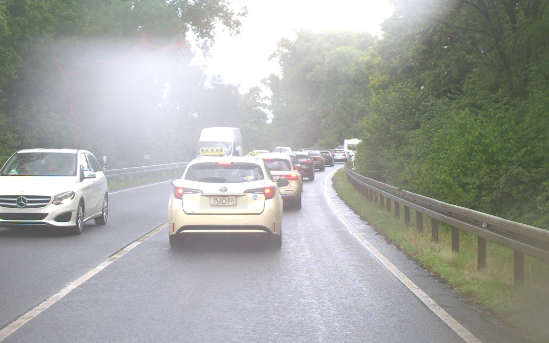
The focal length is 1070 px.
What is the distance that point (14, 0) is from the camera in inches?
1454

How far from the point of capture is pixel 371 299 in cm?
1101

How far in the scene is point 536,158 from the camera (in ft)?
67.2

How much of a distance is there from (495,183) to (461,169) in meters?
2.35

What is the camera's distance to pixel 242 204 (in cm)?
1579

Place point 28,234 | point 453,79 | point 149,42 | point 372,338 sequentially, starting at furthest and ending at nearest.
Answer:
point 149,42 > point 453,79 > point 28,234 > point 372,338

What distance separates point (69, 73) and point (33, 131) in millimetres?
3368

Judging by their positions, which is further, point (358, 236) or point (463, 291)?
point (358, 236)

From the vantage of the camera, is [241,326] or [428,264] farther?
[428,264]

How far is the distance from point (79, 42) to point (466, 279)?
36.6 m

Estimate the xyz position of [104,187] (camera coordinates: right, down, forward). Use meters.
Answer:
(-3.33, 0.32, 21.01)

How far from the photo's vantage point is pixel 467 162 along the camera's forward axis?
2150 cm

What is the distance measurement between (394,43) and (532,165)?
84.5ft

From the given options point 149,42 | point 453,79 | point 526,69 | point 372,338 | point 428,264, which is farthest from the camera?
point 149,42

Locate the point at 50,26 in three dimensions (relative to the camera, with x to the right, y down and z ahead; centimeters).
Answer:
(-828, -533, 3962)

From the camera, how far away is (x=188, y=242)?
1632cm

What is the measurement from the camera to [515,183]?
1983 centimetres

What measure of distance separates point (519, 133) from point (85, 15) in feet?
109

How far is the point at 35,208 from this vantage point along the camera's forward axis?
1953 centimetres

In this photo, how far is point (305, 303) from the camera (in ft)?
35.2

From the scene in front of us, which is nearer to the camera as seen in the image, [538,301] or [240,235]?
[538,301]

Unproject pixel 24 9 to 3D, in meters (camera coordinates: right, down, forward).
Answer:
(-9.08, -5.87, 38.94)

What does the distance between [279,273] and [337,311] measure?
3050 millimetres
